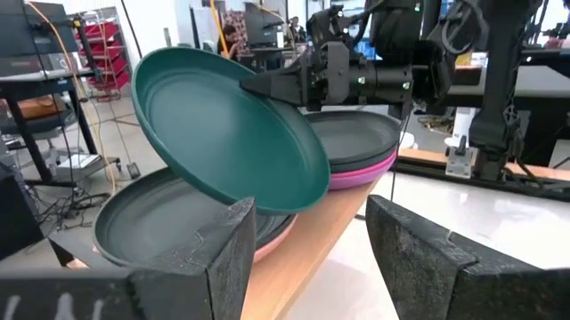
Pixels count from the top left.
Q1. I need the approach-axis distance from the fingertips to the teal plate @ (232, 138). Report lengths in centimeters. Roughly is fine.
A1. Looks like 19 cm.

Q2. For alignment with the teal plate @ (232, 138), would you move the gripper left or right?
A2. Left!

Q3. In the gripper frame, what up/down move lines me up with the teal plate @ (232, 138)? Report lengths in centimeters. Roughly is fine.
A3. You'd move 2 cm down.

